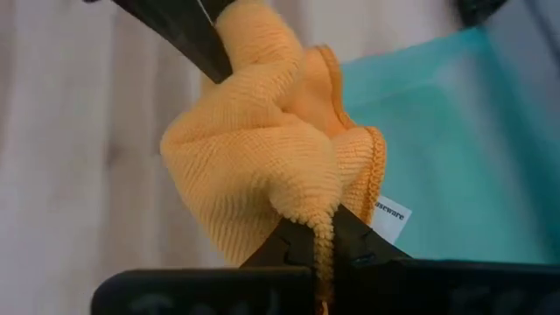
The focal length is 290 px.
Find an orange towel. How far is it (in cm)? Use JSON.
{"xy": [271, 157], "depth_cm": 9.4}
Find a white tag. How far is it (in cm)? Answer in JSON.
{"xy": [391, 214], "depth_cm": 25.6}
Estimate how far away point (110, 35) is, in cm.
29.2
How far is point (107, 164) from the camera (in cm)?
25.0
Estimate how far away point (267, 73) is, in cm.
10.3
